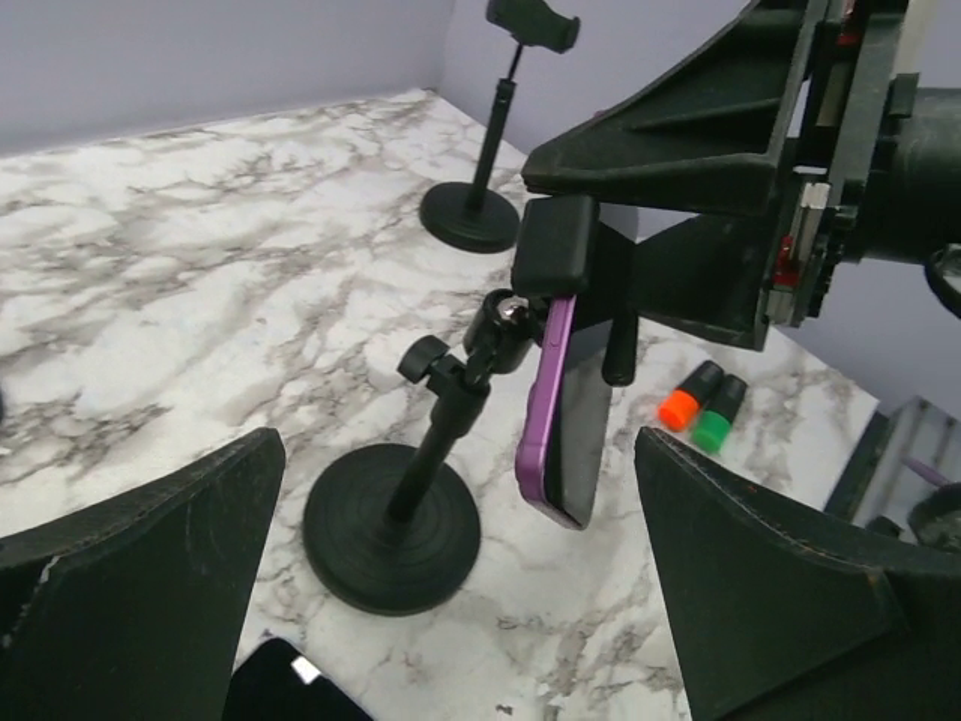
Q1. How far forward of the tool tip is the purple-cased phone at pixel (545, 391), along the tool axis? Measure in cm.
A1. 2.4 centimeters

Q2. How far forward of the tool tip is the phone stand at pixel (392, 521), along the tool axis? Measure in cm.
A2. 8.0 centimeters

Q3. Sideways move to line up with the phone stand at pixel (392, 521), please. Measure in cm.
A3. 5.1 centimeters to the left

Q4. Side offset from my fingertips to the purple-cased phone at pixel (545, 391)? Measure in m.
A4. 0.024 meters to the right

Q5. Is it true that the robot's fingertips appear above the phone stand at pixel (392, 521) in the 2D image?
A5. yes

